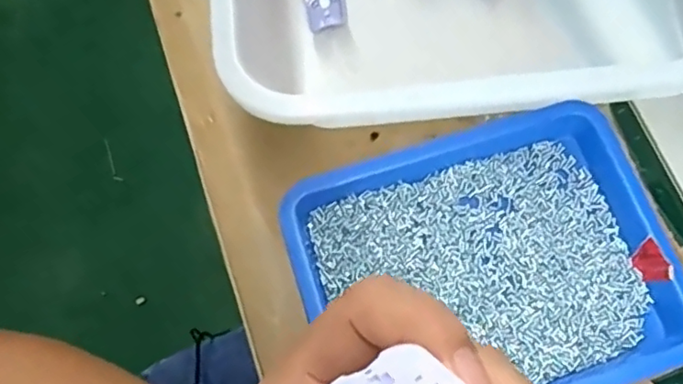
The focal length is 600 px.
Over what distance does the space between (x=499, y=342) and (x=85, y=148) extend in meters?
1.866

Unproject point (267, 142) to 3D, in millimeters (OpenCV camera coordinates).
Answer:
(-49, -33, 413)

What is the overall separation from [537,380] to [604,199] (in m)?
0.128

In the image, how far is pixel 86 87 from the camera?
185.7 centimetres

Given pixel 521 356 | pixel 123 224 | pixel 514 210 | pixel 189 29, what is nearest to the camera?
pixel 521 356

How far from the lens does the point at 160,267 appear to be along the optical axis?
1216 mm

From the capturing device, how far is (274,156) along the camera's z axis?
41.4 centimetres

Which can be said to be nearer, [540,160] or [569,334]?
[569,334]

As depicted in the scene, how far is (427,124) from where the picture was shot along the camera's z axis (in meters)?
0.415

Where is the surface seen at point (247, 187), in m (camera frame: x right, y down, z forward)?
(-0.063, -0.003, 0.412)

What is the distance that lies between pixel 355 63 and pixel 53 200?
1.759 metres

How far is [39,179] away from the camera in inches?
75.71

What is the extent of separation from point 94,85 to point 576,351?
5.911 ft

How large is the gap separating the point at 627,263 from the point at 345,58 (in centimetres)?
24.7

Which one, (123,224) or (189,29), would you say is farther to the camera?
(123,224)

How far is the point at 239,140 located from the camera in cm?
41.3

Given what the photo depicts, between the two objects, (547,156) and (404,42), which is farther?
(404,42)

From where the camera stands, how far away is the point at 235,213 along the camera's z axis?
16.07 inches

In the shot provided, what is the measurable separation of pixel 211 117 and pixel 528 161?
0.218 m

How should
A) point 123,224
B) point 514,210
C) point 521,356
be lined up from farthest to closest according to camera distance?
point 123,224 > point 514,210 > point 521,356

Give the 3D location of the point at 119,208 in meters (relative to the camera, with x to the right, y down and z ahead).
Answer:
(-0.455, 0.035, 1.270)

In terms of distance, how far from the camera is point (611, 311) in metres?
0.360

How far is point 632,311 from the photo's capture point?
359 millimetres
